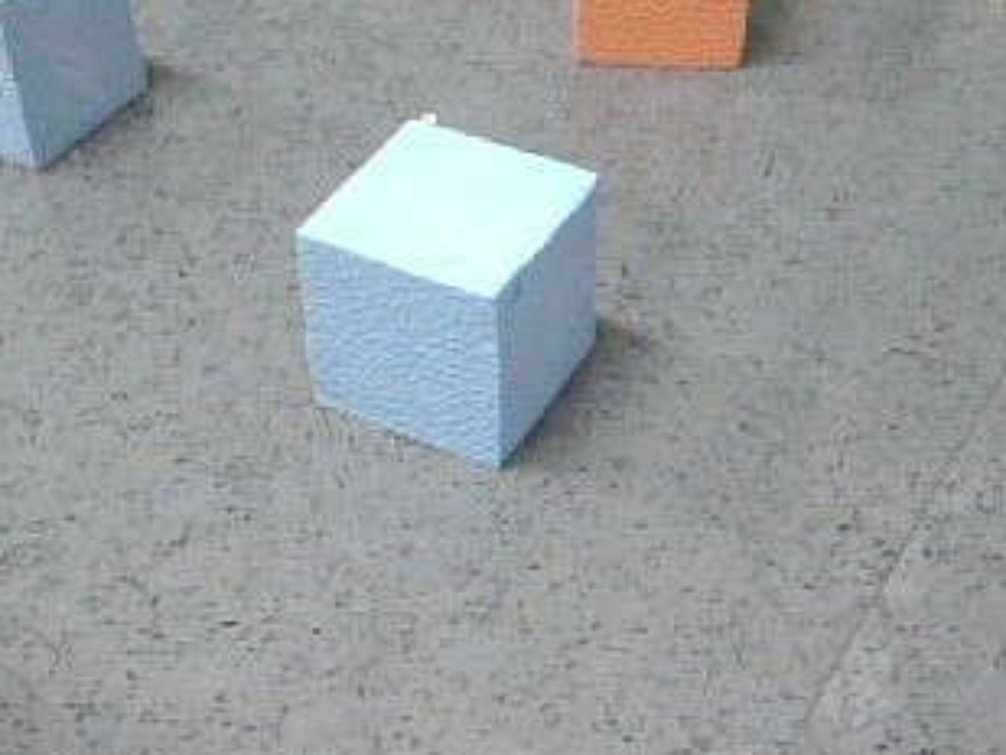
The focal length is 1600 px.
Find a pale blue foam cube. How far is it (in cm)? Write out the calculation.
Location: (447, 261)
Edge pixels: (402, 431), (489, 141)
Size in pixels = √((489 - 402)² + (431 - 141)²) = 303 px
Actual size ≈ 8.2 cm
Distance from the camera = focal length · actual size / size in pixels = 1600 · 8.2 / 303 = 43.3 cm
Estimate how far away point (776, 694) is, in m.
0.390
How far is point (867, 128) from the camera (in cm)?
55.7
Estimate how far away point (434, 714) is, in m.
0.384
